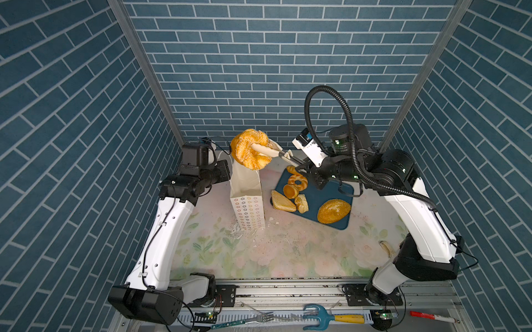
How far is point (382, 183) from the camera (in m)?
0.37
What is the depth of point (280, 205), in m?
0.93
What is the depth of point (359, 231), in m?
0.92
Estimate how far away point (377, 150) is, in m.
1.29
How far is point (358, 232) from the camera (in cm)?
91.8
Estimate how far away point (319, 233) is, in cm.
91.5
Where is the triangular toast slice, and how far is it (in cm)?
(279, 202), 94.8 cm
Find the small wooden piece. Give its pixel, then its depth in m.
(383, 244), 0.861 m
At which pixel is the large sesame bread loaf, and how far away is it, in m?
(331, 211), 0.920 m
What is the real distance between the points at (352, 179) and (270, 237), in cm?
57.5
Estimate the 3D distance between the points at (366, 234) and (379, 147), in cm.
61.0
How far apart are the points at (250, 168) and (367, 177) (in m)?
0.34
